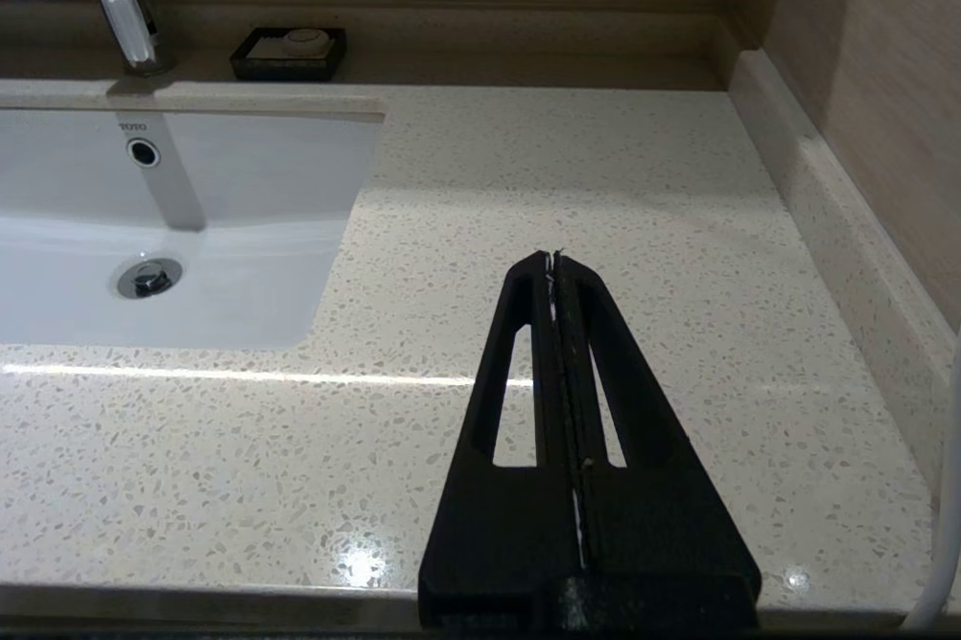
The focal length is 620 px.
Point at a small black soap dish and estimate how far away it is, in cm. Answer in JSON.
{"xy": [288, 54], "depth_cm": 60.1}
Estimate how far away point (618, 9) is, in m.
0.63
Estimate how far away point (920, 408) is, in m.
0.30
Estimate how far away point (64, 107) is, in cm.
57.8
